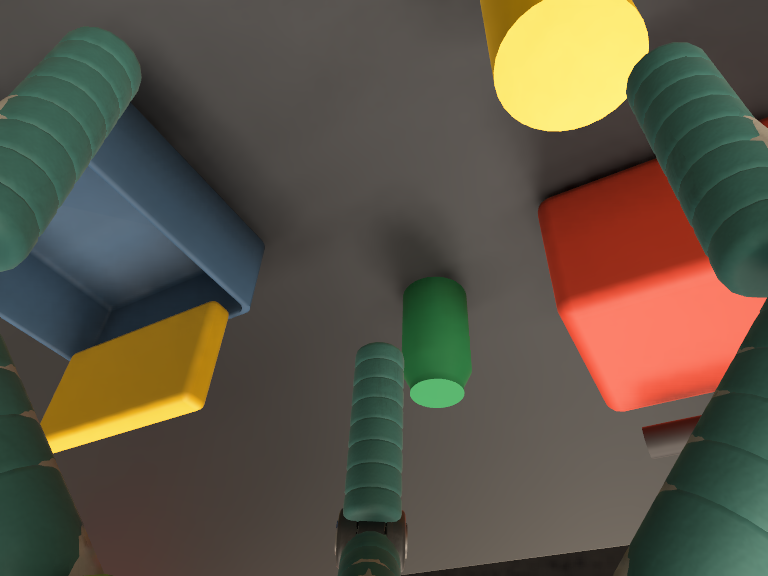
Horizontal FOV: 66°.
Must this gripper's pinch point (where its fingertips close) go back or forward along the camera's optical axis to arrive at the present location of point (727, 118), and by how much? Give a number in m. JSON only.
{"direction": "back", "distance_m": 0.045}

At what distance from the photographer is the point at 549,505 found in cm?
60.5

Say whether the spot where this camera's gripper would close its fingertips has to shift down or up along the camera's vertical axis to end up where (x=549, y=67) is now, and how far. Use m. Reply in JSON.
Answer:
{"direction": "up", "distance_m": 0.044}

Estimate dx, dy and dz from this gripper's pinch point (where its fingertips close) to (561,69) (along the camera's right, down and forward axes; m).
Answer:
(0.053, -0.044, 0.047)

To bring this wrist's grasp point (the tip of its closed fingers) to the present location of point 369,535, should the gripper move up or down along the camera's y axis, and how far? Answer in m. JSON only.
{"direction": "down", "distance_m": 0.077}

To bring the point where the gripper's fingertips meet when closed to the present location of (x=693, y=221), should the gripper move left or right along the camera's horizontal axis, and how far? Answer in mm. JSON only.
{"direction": "right", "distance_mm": 43}

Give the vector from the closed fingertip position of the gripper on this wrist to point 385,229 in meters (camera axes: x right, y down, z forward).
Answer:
(0.001, -0.012, 0.204)

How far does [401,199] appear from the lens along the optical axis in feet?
1.038

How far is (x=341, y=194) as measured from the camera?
0.315 meters

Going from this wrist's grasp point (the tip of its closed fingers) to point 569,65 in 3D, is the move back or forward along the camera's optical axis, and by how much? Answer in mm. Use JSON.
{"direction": "forward", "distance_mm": 46}

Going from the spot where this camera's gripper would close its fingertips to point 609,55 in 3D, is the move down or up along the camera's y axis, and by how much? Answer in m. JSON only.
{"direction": "up", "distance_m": 0.047}

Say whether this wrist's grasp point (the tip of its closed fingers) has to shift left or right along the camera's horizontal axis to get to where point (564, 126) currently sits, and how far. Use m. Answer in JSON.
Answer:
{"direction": "right", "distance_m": 0.058}

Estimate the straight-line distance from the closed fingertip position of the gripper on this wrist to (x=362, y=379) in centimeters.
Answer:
5.5

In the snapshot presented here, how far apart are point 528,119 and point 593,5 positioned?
37 millimetres

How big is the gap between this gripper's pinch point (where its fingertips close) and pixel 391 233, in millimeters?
207

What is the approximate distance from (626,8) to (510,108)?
0.041 m

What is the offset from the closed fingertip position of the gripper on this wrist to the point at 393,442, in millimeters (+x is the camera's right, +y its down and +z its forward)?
(3, 59, 20)

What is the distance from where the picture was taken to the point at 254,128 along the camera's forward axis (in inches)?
11.30

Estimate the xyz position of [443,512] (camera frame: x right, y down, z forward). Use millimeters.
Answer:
(63, 238, 629)

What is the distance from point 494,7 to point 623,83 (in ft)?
0.152
